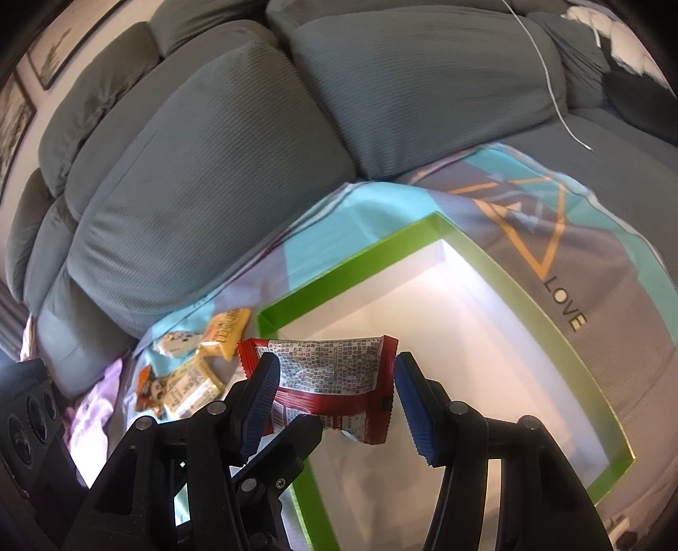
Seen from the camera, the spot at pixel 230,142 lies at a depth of 330 mm.
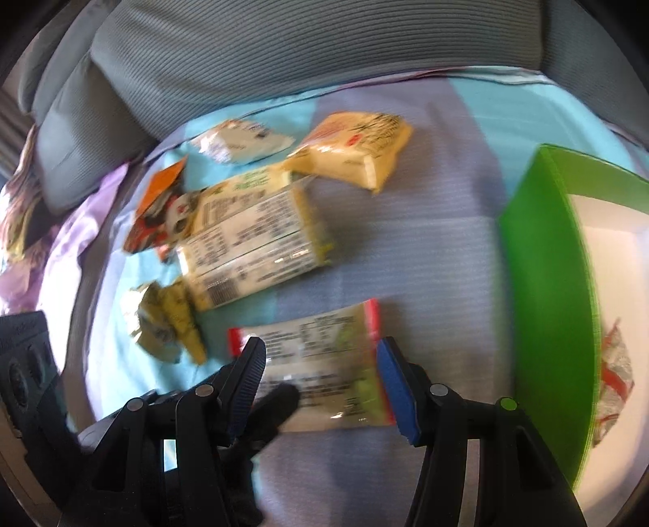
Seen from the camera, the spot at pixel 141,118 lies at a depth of 290 mm.
